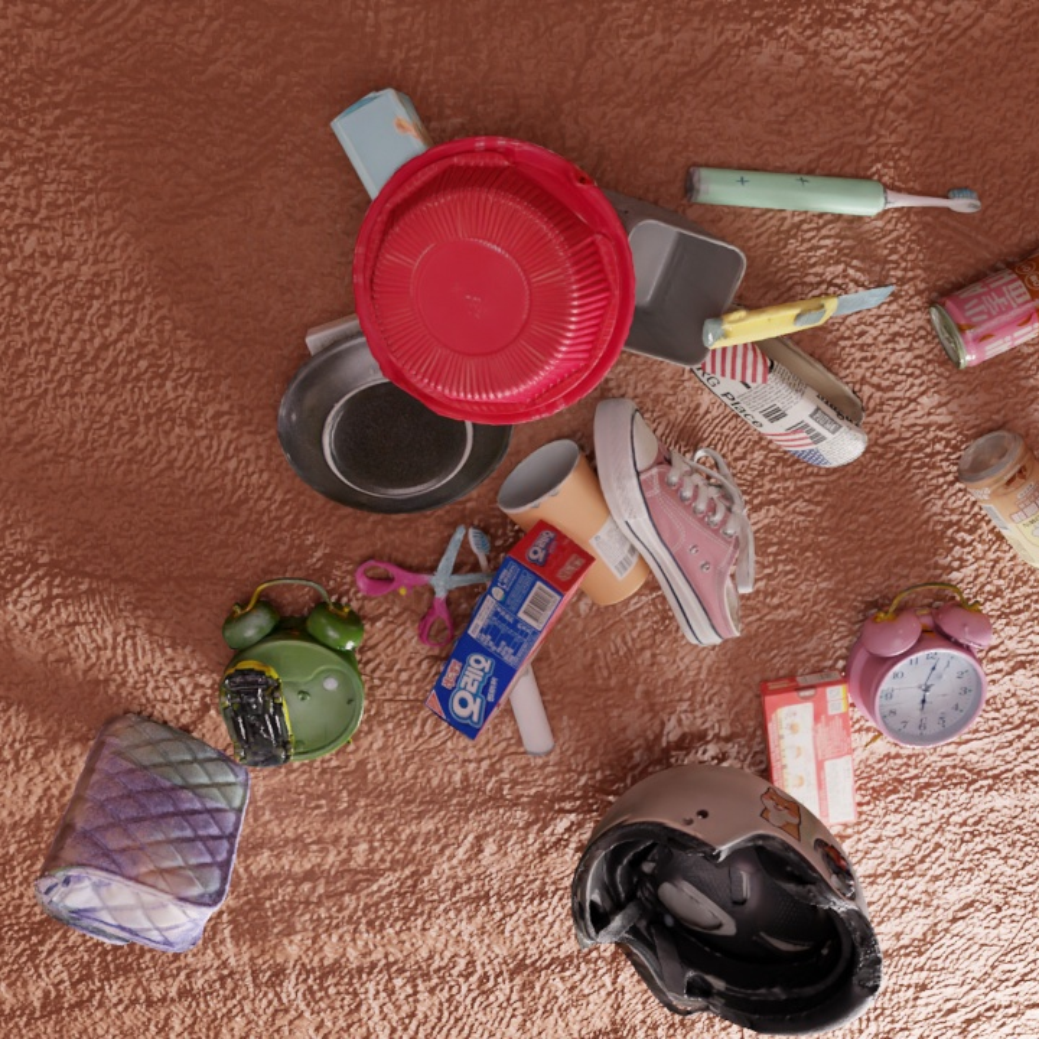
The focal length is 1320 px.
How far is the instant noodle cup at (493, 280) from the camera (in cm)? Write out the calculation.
Opposite edges: (493, 137), (493, 425)
True span across the view ~ 18.7 cm
Span in the image = 425 - 137 = 288 px
Depth = focal length * true span / span in the image = 1320 * 18.7 / 288 = 85.7 cm
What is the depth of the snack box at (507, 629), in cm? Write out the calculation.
Opposite edges: (563, 534), (450, 724)
True span across the view ~ 17.5 cm
Span in the image = sqrt((563 - 450)**2 + (724 - 534)**2) = 221 px
Depth = focal length * true span / span in the image = 1320 * 17.5 / 221 = 104.5 cm
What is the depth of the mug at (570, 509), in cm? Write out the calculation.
Opposite edges: (522, 460), (644, 583)
True span across the view ~ 13.8 cm
Span in the image = sqrt((644 - 522)**2 + (583 - 460)**2) = 173 px
Depth = focal length * true span / span in the image = 1320 * 13.8 / 173 = 105.3 cm
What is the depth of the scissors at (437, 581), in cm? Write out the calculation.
Opposite edges: (489, 540), (417, 631)
True span across the view ~ 9.5 cm
Span in the image = sqrt((489 - 417)**2 + (631 - 540)**2) = 116 px
Depth = focal length * true span / span in the image = 1320 * 9.5 / 116 = 108.1 cm
